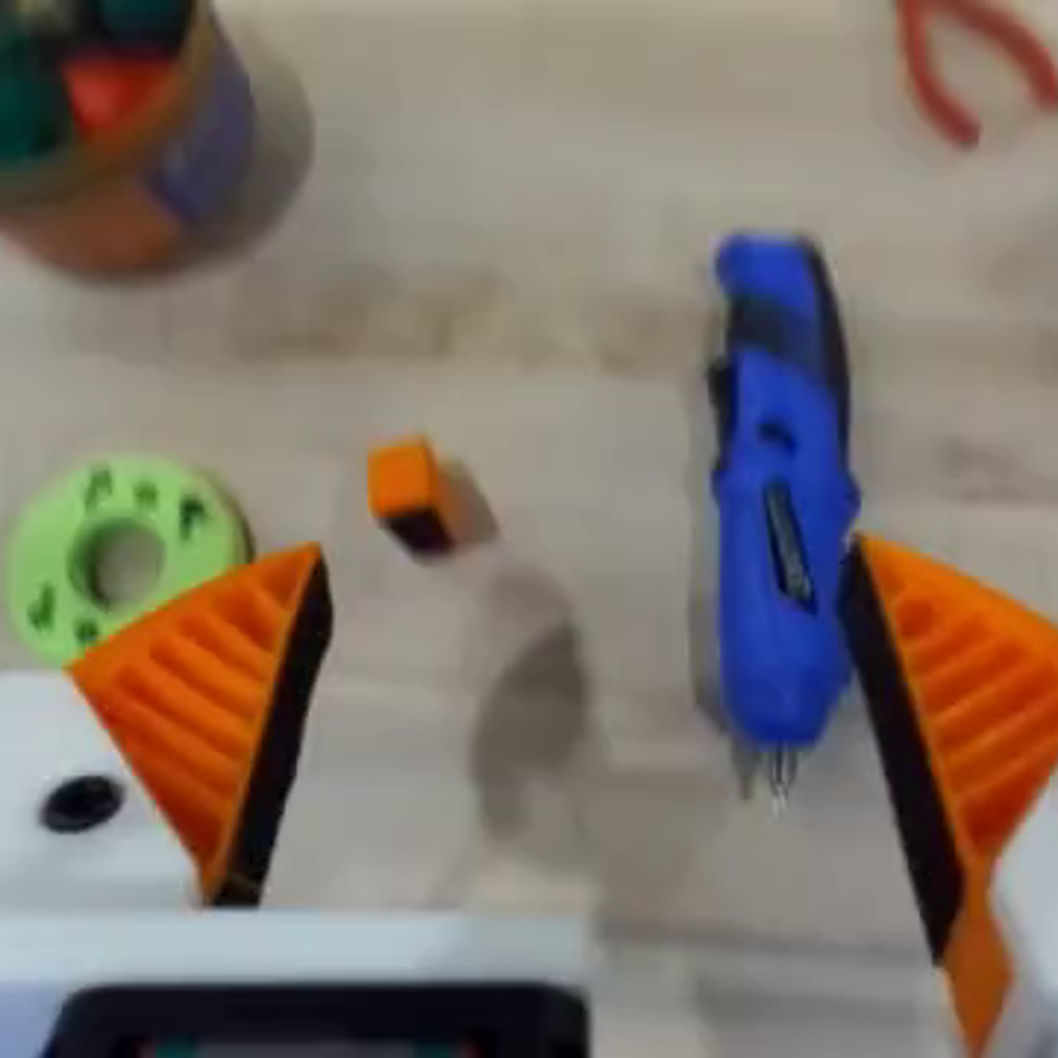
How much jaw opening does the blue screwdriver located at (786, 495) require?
about 49 millimeters
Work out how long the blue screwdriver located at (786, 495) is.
about 210 millimeters
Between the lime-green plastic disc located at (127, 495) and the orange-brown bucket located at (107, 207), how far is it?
about 107 millimeters
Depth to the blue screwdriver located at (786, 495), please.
about 386 millimeters
